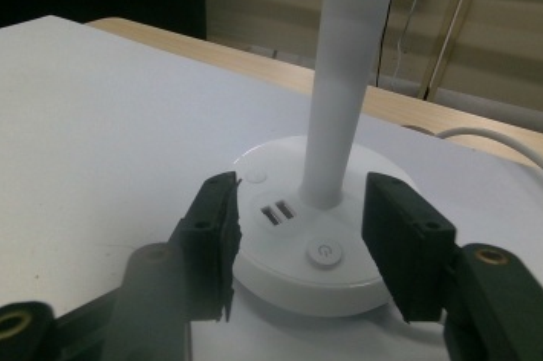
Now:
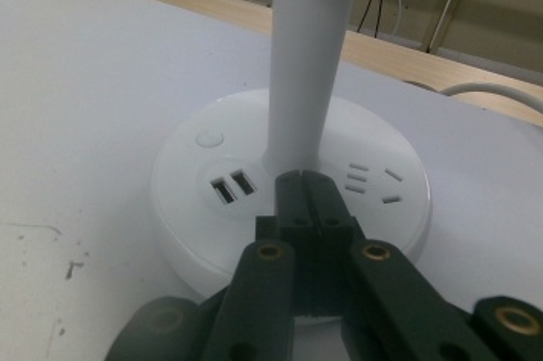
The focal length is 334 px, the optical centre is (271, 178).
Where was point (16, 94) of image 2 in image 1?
[86, 140]
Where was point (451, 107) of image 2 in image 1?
[446, 149]
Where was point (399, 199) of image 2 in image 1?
hidden
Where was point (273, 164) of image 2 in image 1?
[307, 196]
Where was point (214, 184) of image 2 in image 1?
[263, 211]
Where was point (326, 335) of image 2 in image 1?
[353, 328]
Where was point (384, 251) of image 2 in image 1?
on the gripper
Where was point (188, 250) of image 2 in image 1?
[250, 259]
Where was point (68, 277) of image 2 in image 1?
hidden
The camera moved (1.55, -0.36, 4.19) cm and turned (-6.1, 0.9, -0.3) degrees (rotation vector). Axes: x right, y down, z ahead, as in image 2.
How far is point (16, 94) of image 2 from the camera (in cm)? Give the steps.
In image 1: (86, 140)
Lens distortion: small
Corrected for the turn = (86, 140) rotated by (6.1, -0.9, 0.3) degrees = (76, 102)
Disparity in x = 76 - 16 = 60 px
Pixels from centre = 76 - 271 = -195 px
Depth = (focal length * move right - pixels from centre * move ahead) / disparity = (334 * 1.55 - (-195) * 4.19) / 60 = (517.7 - (-817.05)) / 60 = 1334.75 / 60 = 22.2 cm
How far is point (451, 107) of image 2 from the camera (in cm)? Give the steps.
In image 1: (446, 149)
Lens distortion: small
Corrected for the turn = (446, 149) rotated by (6.1, -0.9, 0.3) degrees = (442, 114)
Disparity in x = 442 - 451 = -9 px, too small to triangulate
Depth by eye ≈ 22.4 cm
